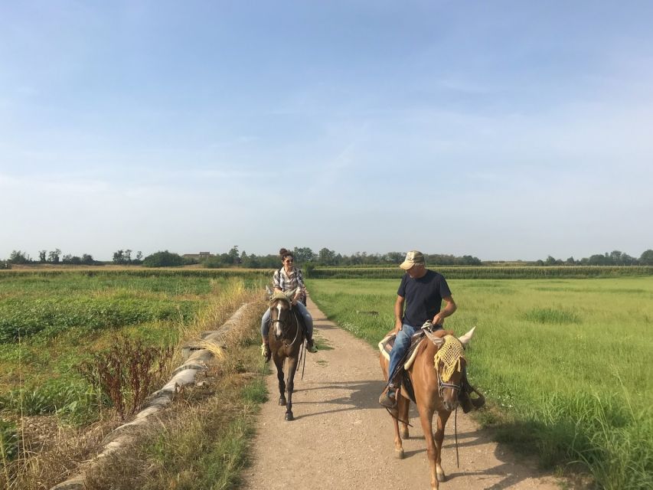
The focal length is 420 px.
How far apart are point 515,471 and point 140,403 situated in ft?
16.8

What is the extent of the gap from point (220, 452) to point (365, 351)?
6.94m

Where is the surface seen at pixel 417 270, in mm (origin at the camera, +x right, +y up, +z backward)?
(1087, -306, -5059)

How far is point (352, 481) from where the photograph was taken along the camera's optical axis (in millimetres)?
4492

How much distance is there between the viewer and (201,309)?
1867 cm

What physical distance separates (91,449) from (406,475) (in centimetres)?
344

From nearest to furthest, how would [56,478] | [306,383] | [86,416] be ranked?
[56,478] → [86,416] → [306,383]

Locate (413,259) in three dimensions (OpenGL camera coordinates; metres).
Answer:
(1.02, -0.18, -5.00)

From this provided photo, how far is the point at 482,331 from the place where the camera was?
12828mm

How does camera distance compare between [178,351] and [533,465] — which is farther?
[178,351]

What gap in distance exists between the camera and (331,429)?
596 centimetres

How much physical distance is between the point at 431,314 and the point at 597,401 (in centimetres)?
251

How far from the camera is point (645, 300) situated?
2303cm

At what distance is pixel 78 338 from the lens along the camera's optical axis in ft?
45.8

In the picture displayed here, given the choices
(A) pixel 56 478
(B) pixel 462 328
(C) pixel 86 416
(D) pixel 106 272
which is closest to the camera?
(A) pixel 56 478

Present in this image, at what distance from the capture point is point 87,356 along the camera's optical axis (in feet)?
37.3

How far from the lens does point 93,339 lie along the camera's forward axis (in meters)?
14.1

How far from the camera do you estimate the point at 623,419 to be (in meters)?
5.20

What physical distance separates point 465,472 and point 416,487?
0.67 meters

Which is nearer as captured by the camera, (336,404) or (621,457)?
(621,457)

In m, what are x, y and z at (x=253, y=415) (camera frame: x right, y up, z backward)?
(-1.09, -2.55, -6.35)

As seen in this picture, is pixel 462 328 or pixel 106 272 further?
pixel 106 272

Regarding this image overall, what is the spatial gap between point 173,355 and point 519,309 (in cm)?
1540
